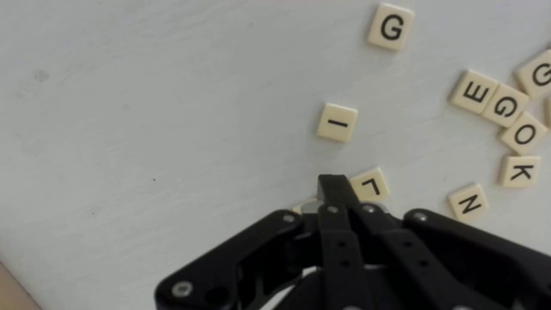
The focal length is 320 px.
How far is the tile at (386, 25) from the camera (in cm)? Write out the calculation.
Actual size ~ 1.9 cm
Edge pixels: (372, 21), (409, 32)
Size in pixels = sqrt((409 - 372)**2 + (32 - 21)**2) = 39 px
Depth = focal length * actual size / size in pixels = 320 * 1.9 / 39 = 15.6 cm
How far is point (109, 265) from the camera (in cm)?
20.5
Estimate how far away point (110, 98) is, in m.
0.17
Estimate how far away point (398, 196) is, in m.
0.19
